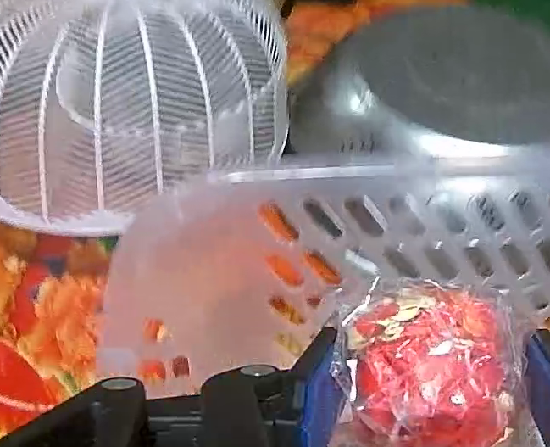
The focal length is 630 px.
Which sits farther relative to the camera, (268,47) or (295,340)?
(268,47)

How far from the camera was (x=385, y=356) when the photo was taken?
0.437 ft

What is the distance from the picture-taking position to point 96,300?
0.355 m

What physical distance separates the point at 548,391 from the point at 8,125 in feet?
0.895

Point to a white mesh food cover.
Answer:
(113, 91)

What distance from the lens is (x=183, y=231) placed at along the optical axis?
222 millimetres

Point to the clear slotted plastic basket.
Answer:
[478, 184]

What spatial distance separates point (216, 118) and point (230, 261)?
99 mm

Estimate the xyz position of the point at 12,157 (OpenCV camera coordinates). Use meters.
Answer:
(-0.134, -0.031, 0.298)

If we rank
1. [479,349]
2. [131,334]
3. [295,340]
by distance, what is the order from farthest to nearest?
[295,340] → [131,334] → [479,349]

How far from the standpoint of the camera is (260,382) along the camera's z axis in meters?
0.107

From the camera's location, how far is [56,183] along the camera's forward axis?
300 millimetres

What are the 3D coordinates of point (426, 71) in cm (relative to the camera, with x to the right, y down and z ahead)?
(8.8, -9.0, 35.9)

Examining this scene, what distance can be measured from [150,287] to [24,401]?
164 mm

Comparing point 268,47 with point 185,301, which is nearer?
point 185,301

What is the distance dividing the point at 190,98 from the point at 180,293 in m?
0.115

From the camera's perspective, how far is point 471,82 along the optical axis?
1.154 feet

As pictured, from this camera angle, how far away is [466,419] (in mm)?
124

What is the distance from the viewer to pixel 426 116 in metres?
0.336
